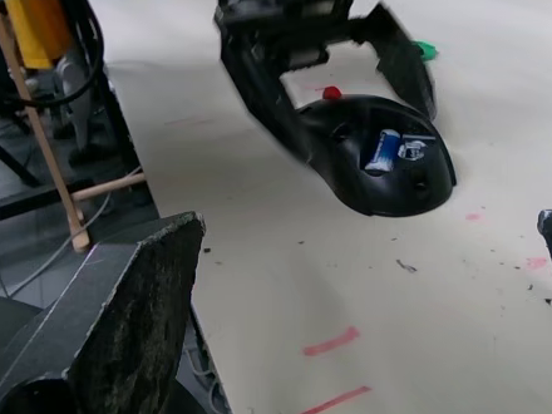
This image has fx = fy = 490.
Prompt: Which has the larger distance to the camera, the surface at (474,188) or the surface at (361,299)? Answer in a sentence.
Response: The farther one is the surface at (474,188).

Prompt: i need the depth for the surface at (413,114)
Measure in cm. Tell me briefly.
Response: Depth: 23.0 centimetres.

Prompt: Now determine: the surface at (477,276) or the surface at (462,139), which is farther from the camera? Answer in a sentence.
Response: I think the surface at (462,139).

Prompt: I need the actual distance from the surface at (413,114) to the surface at (477,276), not the on-screen one. Measure in cm. Tell me briefly.
Response: Roughly 8.6 centimetres in a straight line.

